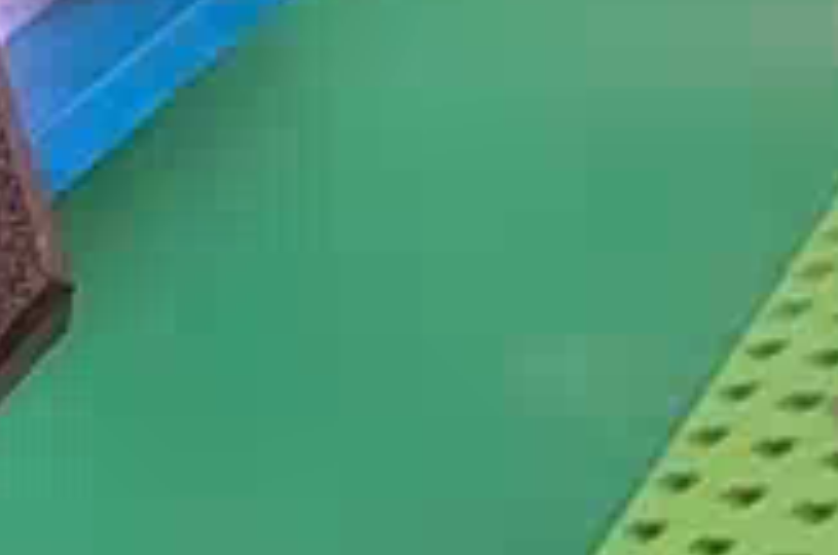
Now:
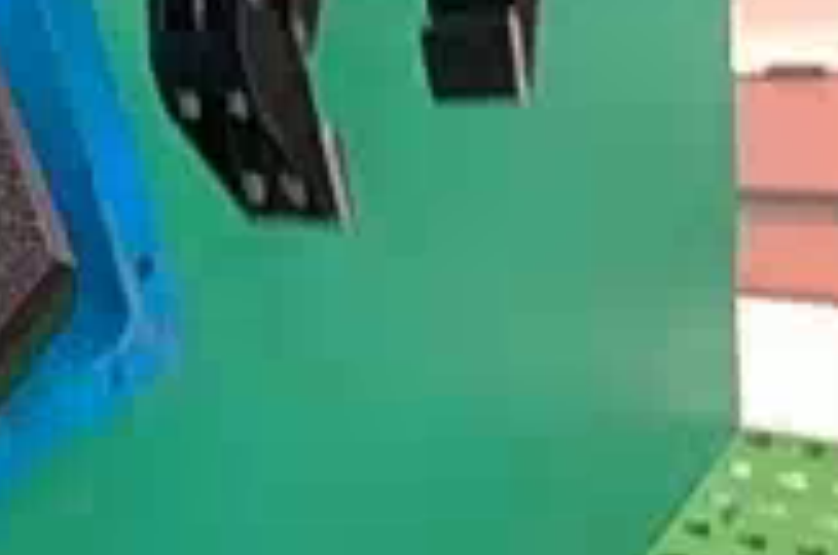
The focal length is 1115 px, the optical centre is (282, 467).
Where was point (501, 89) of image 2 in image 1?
out of view
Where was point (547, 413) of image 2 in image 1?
[717, 43]
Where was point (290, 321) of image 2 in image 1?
out of view
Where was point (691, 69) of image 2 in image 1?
out of view
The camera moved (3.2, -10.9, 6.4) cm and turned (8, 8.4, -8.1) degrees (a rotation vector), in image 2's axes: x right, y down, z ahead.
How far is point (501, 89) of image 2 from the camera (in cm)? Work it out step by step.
In image 1: out of view, so can't triangulate
Estimated depth ~ 28.1 cm
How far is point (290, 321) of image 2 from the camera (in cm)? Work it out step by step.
In image 1: out of view, so can't triangulate
Estimated depth ~ 56.2 cm
